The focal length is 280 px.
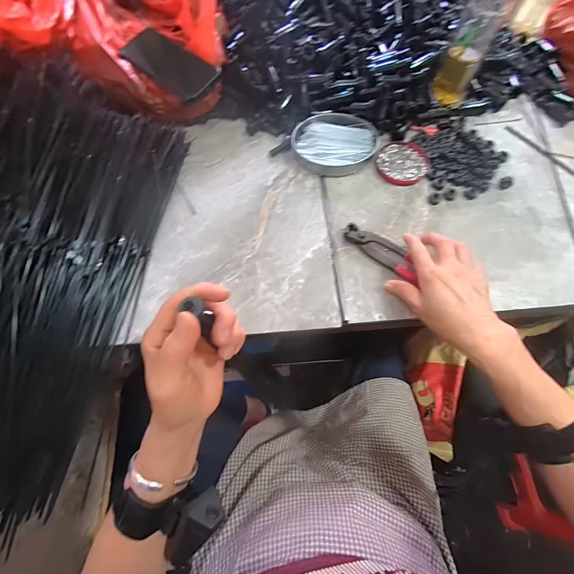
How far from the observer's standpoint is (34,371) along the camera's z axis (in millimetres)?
327

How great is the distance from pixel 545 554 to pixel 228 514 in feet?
3.359

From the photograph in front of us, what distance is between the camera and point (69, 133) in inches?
15.35

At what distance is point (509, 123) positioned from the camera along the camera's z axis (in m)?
0.504

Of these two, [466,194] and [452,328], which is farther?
[466,194]

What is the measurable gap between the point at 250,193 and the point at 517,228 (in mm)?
410

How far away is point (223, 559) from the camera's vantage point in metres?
0.376

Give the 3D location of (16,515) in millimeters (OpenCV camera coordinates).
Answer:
(-288, 244, 303)

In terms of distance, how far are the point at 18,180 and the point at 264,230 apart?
1.042ft

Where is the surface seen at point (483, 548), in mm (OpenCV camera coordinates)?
(617, 820, 892)

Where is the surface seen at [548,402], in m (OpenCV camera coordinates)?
(0.249, 0.109, 0.270)

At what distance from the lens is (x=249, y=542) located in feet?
1.194

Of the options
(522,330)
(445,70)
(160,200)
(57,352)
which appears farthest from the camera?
(522,330)

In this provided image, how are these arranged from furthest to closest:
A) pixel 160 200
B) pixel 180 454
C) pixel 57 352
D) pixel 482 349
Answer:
pixel 160 200 > pixel 57 352 > pixel 482 349 > pixel 180 454

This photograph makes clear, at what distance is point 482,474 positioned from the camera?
949 mm

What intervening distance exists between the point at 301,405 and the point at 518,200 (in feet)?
2.652

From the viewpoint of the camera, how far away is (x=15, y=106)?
0.375 m

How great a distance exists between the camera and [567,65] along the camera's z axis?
0.505 m

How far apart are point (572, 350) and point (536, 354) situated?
0.156 m

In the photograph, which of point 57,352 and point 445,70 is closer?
point 57,352

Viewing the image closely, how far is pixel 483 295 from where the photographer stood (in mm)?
320

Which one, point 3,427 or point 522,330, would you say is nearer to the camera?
point 3,427

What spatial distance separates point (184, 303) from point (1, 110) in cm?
41.6
